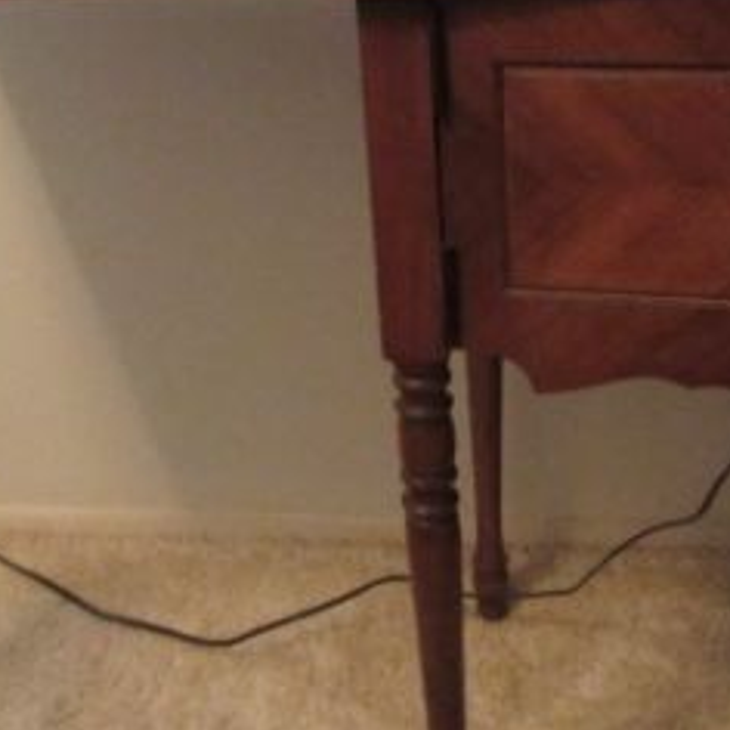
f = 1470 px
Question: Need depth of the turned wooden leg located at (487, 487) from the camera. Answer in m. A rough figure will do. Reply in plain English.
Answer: The camera is 1.4 metres from the turned wooden leg located at (487, 487).

